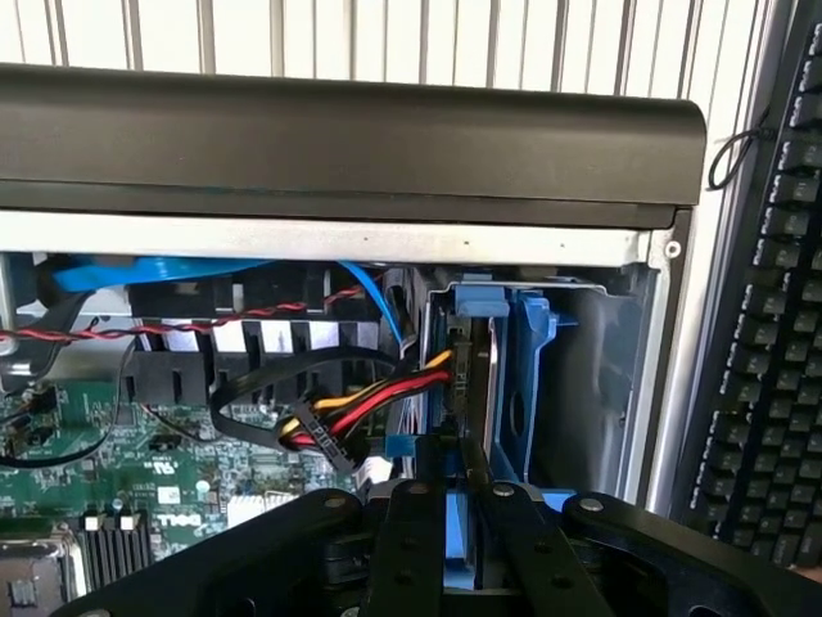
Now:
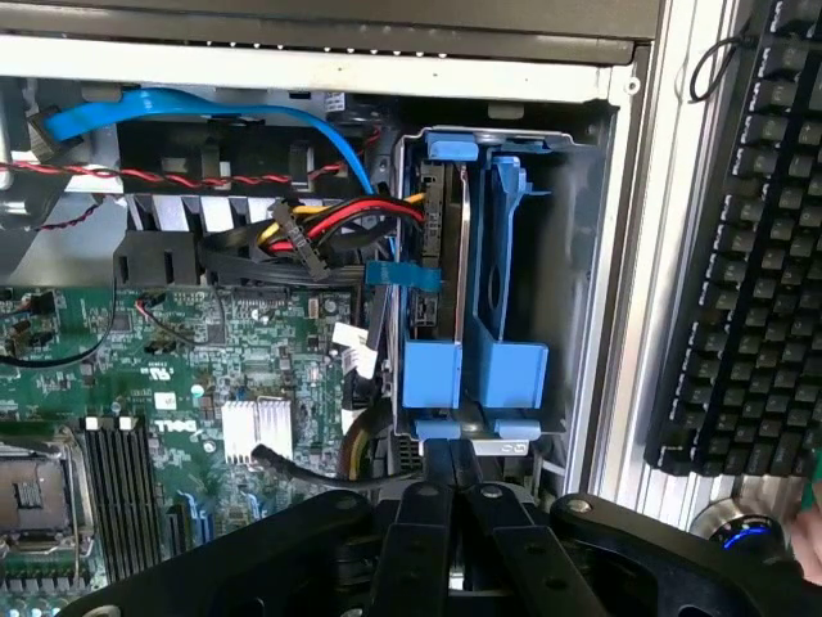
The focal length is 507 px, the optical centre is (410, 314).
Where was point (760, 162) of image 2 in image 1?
[783, 256]
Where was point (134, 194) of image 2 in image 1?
[142, 319]
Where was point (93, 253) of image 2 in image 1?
[98, 348]
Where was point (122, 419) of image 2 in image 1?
[124, 519]
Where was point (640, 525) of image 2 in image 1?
on the gripper
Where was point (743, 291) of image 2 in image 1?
[765, 382]
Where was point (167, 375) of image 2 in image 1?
[171, 469]
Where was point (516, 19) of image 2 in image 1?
[553, 188]
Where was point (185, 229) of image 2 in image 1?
[195, 349]
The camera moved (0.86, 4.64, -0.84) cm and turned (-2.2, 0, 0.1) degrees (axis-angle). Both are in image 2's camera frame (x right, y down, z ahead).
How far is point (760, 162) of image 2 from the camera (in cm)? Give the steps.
Same point in image 1: (783, 256)
Lens distortion: small
Without the rotation = (783, 256) rotated by (2.2, 0, -0.1) degrees = (785, 236)
Shift in y = 236 − 162 = 74 px
Pixels from centre = 236 − 314 = -78 px
Depth = (focal length × move down − pixels from centre × move ahead) / shift = (507 × 4.64 − (-78) × (-0.84)) / 74 = (2352.48 − 65.52) / 74 = 2286.96 / 74 = 30.9 cm
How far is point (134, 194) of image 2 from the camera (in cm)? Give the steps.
Same point in image 1: (142, 319)
Lens distortion: small
Without the rotation = (142, 319) rotated by (2.2, 0, -0.1) degrees = (142, 300)
Shift in y = 300 − 194 = 106 px
Pixels from centre = 300 − 314 = -14 px
Depth = (focal length × move down − pixels from centre × move ahead) / shift = (507 × 4.64 − (-14) × (-0.84)) / 106 = (2352.48 − 11.76) / 106 = 2340.72 / 106 = 22.1 cm
